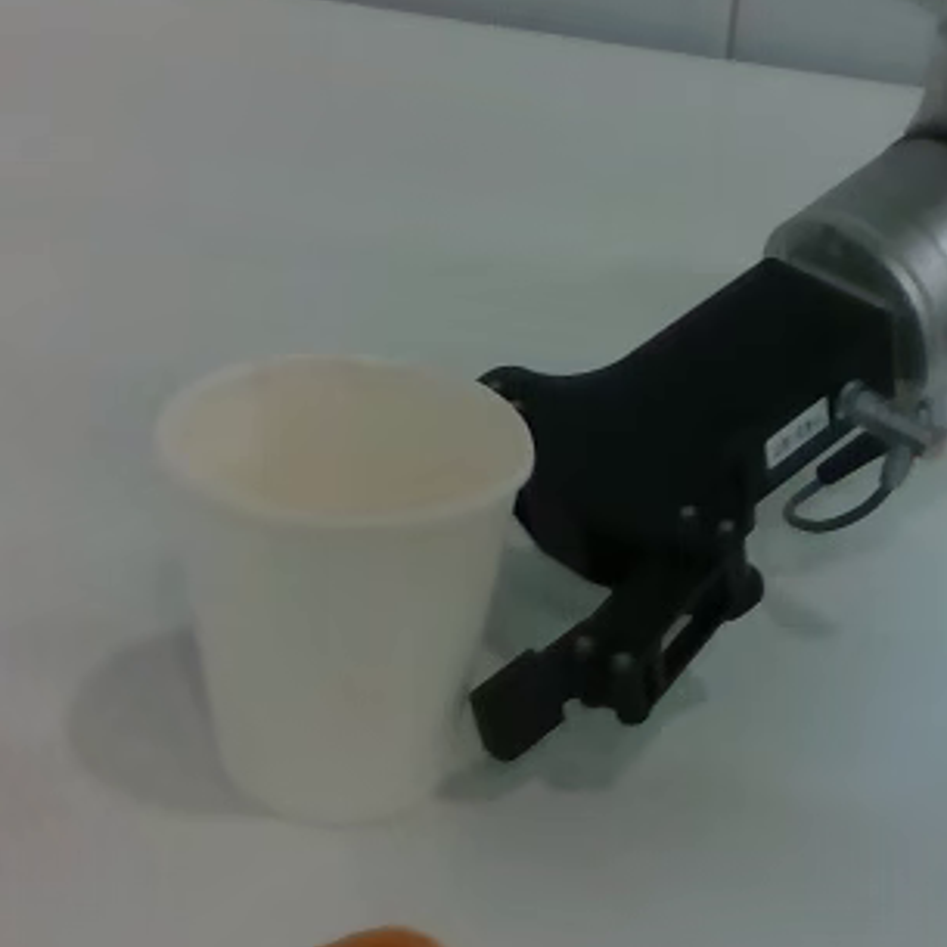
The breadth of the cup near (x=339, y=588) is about 6 cm.
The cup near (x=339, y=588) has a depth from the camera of 37 cm.
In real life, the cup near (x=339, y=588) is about 10 cm long.
